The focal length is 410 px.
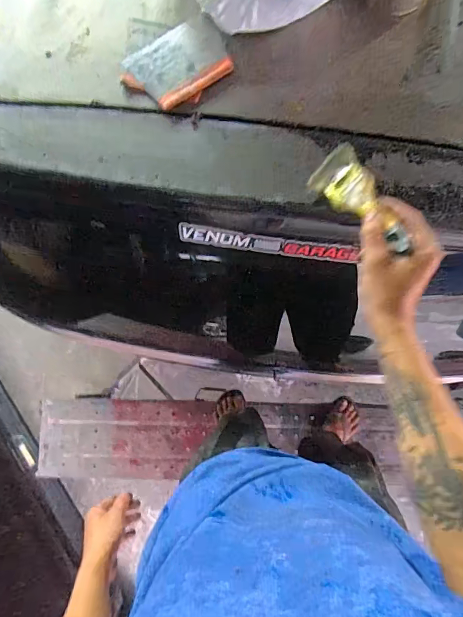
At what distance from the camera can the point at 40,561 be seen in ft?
5.826

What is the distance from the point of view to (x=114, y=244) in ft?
4.556

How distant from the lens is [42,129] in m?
0.605

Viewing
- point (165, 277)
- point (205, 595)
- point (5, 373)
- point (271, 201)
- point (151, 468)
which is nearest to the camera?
point (205, 595)

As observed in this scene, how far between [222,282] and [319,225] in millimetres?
939

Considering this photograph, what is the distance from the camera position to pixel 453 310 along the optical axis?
6.107ft

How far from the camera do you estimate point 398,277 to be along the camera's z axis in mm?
412

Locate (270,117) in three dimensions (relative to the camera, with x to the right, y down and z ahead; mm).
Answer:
(55, -273, 586)

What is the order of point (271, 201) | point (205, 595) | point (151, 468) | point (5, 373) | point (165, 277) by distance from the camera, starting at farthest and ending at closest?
point (5, 373) > point (165, 277) > point (151, 468) > point (271, 201) > point (205, 595)

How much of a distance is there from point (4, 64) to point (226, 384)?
5.909 ft

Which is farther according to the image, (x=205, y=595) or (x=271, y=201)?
(x=271, y=201)

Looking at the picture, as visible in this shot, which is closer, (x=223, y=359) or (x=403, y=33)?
(x=403, y=33)

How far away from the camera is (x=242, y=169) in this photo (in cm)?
58.0

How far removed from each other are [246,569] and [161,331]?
129.1cm

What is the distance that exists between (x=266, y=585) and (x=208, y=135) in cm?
53.5

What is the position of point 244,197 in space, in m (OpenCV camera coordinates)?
(0.019, -0.158, 0.581)

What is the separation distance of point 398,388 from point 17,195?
113.1 cm

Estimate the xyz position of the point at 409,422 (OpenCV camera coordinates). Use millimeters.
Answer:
(170, 110, 392)

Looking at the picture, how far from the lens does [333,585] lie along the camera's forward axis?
267 mm

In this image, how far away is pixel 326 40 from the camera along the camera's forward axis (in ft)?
1.915

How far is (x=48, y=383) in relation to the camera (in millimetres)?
2314

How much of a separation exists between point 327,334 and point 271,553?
3.645 feet

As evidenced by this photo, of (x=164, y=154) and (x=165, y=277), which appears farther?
(x=165, y=277)
